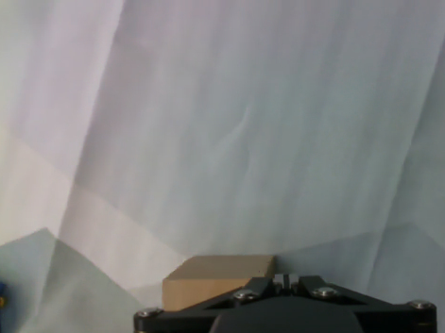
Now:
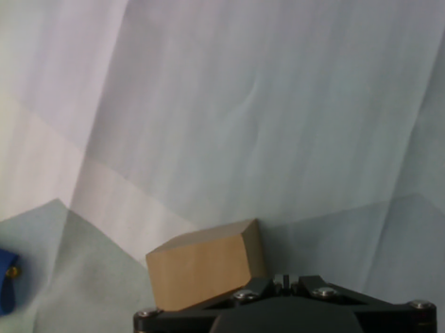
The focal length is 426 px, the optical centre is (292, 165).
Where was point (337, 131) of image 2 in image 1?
[330, 160]
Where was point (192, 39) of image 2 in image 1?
[183, 66]
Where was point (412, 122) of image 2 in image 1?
[405, 150]
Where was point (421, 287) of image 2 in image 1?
hidden
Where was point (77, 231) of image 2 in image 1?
[66, 261]
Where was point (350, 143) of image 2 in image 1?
[342, 172]
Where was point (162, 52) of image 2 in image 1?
[153, 79]
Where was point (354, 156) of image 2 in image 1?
[347, 184]
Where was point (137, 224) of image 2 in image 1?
[126, 254]
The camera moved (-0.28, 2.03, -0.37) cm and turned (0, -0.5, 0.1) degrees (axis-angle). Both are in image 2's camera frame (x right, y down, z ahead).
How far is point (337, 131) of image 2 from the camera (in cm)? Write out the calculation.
Match in image 1: (330, 160)
Lens distortion: small
Without the rotation = (330, 160) rotated by (0, 0.5, -0.1) degrees = (334, 160)
Parallax in y = 160 - 131 = 29 px
Pixels from centre = 160 - 165 = -5 px
Depth = (focal length * move down - pixels from centre * move ahead) / parallax = (426 * 2.03 - (-5) * (-0.37)) / 29 = (864.78 - 1.85) / 29 = 862.93 / 29 = 29.8 cm
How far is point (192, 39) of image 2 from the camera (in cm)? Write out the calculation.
Match in image 1: (183, 66)
Lens distortion: small
Without the rotation = (183, 66) rotated by (0, 0.5, -0.1) degrees = (187, 66)
Parallax in y = 66 - 39 = 27 px
Pixels from centre = 66 - 165 = -99 px
Depth = (focal length * move down - pixels from centre * move ahead) / parallax = (426 * 2.03 - (-99) * (-0.37)) / 27 = (864.78 - 36.63) / 27 = 828.15 / 27 = 30.7 cm
